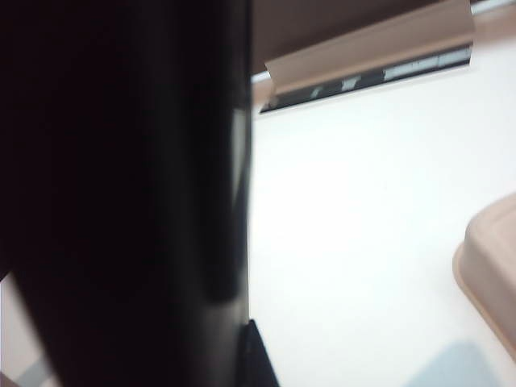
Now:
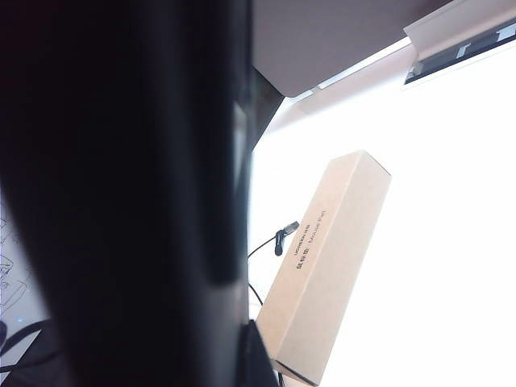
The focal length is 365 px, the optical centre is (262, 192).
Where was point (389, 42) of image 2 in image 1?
[254, 73]
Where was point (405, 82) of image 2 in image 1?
[261, 113]
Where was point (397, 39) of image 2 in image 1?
[261, 73]
